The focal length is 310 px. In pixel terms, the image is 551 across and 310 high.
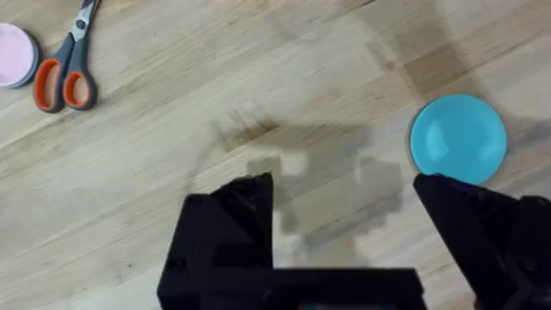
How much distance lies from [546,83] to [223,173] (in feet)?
1.368

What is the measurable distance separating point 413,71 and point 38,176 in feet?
1.651

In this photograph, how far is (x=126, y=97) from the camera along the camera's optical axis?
408 millimetres

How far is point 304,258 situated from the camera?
1.307 ft

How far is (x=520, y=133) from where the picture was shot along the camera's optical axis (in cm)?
38.8

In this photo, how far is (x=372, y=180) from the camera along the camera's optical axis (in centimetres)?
39.5

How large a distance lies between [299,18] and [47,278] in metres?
0.469

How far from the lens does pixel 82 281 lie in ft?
1.341

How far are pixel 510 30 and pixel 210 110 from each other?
15.25 inches

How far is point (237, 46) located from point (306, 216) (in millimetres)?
235

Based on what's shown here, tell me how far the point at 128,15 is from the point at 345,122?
1.027ft

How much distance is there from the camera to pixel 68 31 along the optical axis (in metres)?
0.411

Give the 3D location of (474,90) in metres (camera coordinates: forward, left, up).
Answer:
(0.391, -0.252, 0.084)

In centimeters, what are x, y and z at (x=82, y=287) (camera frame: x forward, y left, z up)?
(40.9, 24.9, -16.8)

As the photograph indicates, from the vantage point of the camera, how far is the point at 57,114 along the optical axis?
0.411 meters

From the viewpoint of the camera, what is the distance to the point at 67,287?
409 millimetres

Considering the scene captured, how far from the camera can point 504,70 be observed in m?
0.389

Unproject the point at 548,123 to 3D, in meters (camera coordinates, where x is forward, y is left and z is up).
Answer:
(0.387, -0.341, 0.043)
